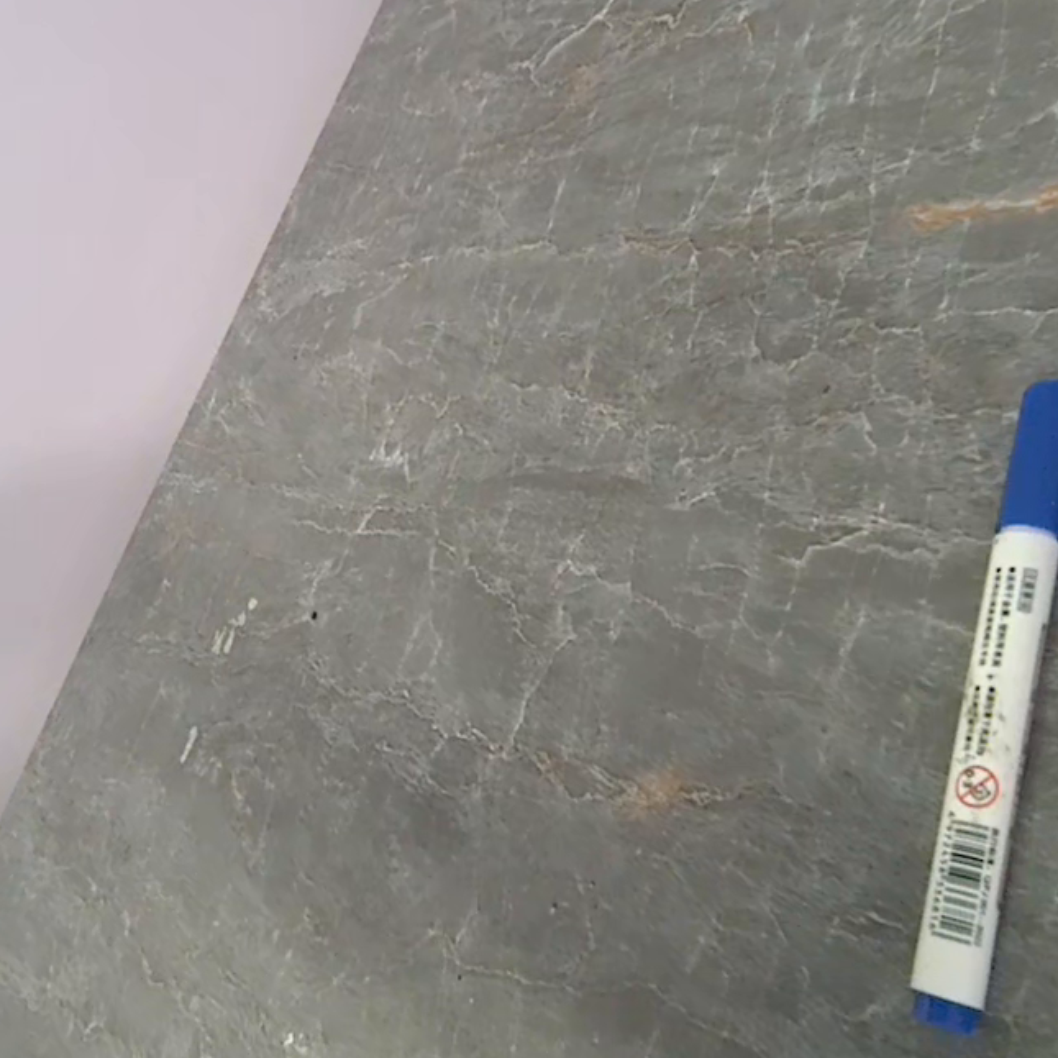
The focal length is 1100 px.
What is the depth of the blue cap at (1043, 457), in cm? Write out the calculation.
Physical size ≈ 3.4 cm
Opposite edges: (1032, 529), (1056, 380)
Apparent size = √((1056 − 1032)² + (529 − 380)²) = 151 px
Distance = focal length × physical size ÷ apparent size = 1100 × 3.4 ÷ 151 = 24.8 cm
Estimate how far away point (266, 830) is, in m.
0.45
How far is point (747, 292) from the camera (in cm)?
34.8
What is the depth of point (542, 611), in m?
0.37
